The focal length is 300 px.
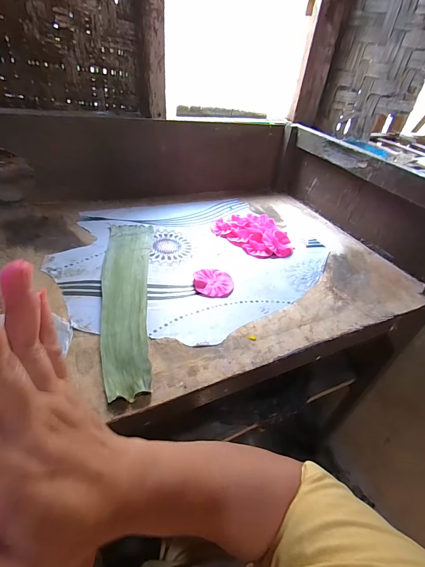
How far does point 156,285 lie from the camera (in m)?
0.506

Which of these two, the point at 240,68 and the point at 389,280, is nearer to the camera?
the point at 389,280

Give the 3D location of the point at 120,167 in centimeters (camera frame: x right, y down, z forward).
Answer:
(-22.4, -28.1, 73.0)

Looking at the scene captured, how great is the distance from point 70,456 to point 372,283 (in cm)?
58.3

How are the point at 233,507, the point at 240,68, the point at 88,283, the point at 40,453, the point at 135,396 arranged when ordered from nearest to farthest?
the point at 40,453
the point at 233,507
the point at 135,396
the point at 88,283
the point at 240,68

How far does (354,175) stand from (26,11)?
774 millimetres

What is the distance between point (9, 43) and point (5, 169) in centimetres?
25.8

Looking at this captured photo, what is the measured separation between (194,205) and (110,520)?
2.307 feet

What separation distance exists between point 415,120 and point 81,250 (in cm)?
129.1

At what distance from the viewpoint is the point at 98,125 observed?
0.661m

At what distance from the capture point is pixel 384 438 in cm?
76.5

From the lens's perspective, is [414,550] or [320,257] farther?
[320,257]

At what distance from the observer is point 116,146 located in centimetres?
70.3

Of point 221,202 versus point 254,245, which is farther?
point 221,202

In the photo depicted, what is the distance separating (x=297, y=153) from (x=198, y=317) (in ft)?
1.951

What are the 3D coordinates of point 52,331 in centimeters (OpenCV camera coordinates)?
(-9.5, 2.8, 17.9)

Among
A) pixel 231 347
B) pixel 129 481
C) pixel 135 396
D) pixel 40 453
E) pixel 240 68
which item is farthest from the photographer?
pixel 240 68

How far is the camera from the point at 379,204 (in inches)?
25.75

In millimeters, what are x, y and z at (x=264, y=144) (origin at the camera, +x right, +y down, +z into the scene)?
(142, -379, 821)

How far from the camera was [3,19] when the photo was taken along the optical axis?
616mm

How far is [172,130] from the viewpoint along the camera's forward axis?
0.753 m

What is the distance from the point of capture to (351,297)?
538 mm

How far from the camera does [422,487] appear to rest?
683 millimetres
